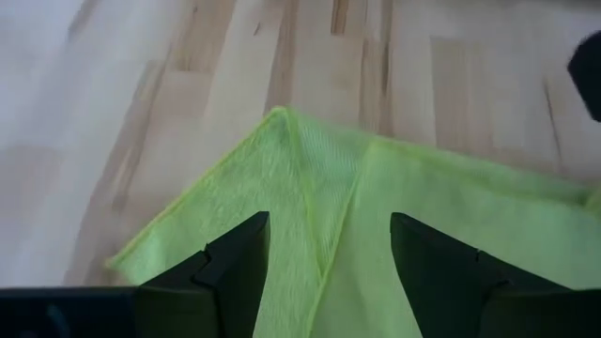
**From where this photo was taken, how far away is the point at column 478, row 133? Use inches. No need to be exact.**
From the viewpoint of this photo, the point at column 478, row 133 is 9 inches away.

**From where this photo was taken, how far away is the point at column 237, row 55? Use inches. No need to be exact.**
From the viewpoint of this photo, the point at column 237, row 55 is 10 inches away.

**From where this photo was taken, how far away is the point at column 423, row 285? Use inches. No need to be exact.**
From the viewpoint of this photo, the point at column 423, row 285 is 3 inches away.

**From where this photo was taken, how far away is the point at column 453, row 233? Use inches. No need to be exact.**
From the viewpoint of this photo, the point at column 453, row 233 is 8 inches away.

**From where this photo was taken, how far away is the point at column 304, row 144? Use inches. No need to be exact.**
From the viewpoint of this photo, the point at column 304, row 144 is 9 inches away.

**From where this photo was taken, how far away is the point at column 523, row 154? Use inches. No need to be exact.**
From the viewpoint of this photo, the point at column 523, row 154 is 9 inches away.

